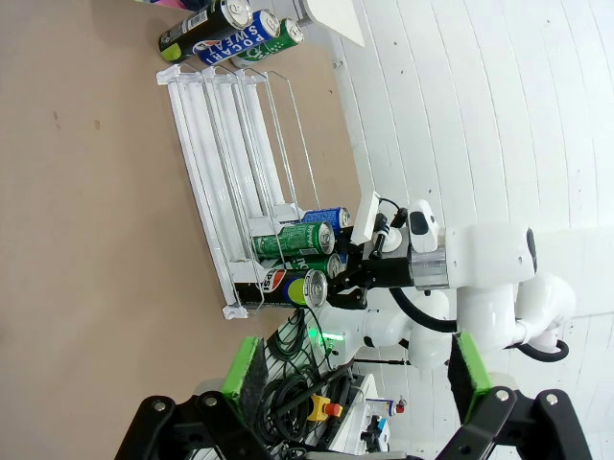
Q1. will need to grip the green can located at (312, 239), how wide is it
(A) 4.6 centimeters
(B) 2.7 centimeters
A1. (A)

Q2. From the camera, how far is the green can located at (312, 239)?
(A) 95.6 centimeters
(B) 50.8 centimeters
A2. (B)

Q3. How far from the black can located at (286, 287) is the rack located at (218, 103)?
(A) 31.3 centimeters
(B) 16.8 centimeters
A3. (A)

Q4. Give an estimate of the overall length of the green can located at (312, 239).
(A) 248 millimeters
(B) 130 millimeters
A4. (B)

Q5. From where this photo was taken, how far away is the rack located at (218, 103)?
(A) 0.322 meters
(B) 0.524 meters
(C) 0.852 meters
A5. (B)

